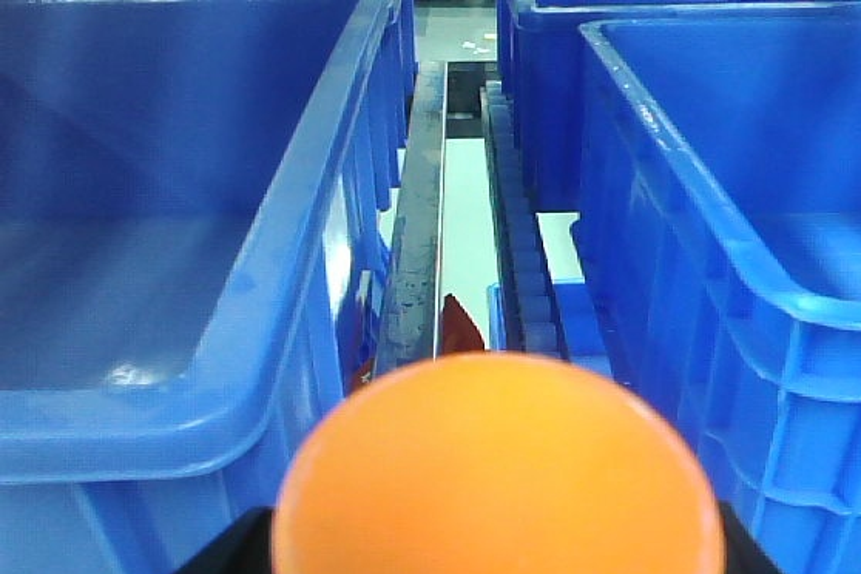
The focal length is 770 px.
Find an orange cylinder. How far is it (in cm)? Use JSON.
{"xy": [499, 508], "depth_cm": 7.9}
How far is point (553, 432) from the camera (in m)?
0.09
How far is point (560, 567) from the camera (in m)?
0.07
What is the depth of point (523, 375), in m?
0.09
